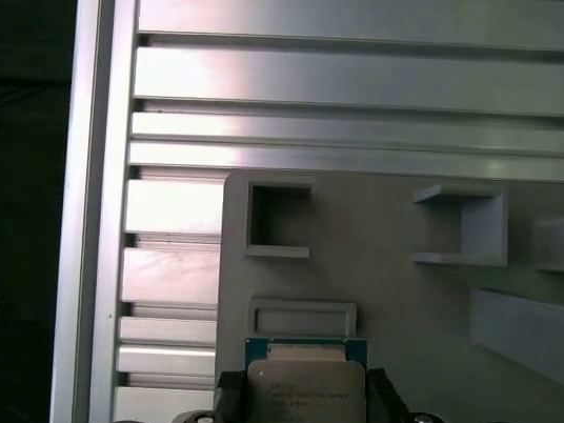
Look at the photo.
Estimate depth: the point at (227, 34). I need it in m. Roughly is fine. Approximately 0.25 meters.
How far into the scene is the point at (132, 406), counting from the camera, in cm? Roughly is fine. Maybe 23 centimeters.
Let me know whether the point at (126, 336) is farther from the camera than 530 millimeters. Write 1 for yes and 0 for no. 0
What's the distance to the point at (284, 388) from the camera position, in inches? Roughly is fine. 6 inches, roughly.
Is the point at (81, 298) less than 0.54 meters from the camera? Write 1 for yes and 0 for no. 1
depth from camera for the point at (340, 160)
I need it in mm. Maybe 246 millimeters.
